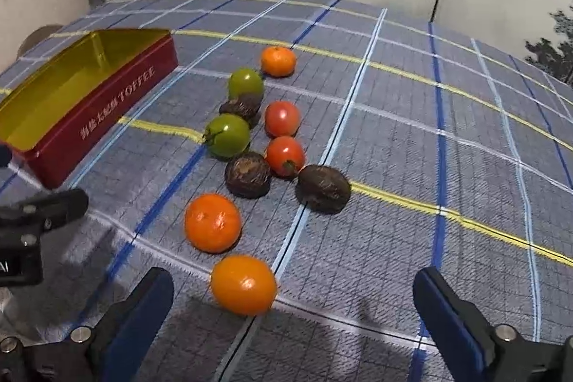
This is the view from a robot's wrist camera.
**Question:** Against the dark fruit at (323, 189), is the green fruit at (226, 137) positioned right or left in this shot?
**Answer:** left

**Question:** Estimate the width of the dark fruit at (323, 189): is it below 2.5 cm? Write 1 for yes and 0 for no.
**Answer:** 0

